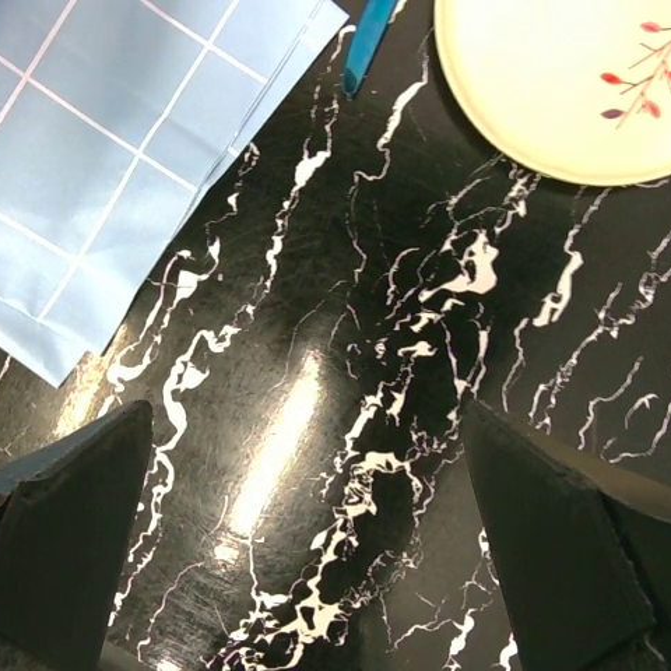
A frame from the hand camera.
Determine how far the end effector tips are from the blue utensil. That's about 11.3 in.
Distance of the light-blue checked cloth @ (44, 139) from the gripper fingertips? My estimate: 12.4 in.
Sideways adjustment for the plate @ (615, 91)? My estimate is 7.3 in to the right.
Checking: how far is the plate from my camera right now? Somewhere near 12.9 in.
